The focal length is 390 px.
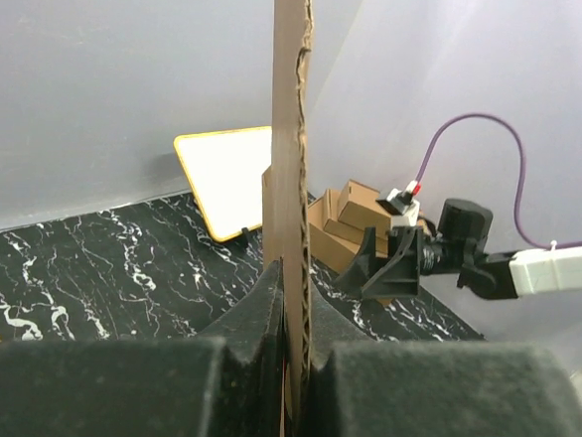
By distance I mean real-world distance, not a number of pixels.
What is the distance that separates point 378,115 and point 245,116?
12.54 inches

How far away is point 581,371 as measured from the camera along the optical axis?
1.759 feet

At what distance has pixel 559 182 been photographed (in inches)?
28.62

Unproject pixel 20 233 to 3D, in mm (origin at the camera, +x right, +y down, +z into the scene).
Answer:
(-419, 24, 597)

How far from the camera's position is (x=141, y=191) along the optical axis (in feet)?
2.543

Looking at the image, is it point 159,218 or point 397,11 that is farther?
point 397,11

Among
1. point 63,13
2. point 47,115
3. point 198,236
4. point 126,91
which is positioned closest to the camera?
point 63,13

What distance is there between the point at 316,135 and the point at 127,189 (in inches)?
20.80

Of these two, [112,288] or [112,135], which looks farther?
[112,135]

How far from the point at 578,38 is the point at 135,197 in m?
0.841

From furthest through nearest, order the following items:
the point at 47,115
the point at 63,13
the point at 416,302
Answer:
the point at 416,302
the point at 47,115
the point at 63,13

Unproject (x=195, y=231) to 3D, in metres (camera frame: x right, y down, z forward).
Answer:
(-0.185, 0.026, 0.754)

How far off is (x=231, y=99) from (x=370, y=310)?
0.520 meters

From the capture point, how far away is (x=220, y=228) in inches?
28.65

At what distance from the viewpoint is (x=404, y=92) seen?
88.5 centimetres

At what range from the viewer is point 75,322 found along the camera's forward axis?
518mm

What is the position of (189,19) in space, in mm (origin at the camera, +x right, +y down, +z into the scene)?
(-169, -330, 646)

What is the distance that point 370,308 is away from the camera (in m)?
0.769

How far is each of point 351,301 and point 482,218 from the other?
0.303m

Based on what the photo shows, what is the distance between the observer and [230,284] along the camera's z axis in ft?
2.228

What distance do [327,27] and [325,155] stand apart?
320mm

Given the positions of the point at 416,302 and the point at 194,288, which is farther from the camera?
the point at 416,302

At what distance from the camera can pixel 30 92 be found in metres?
0.534
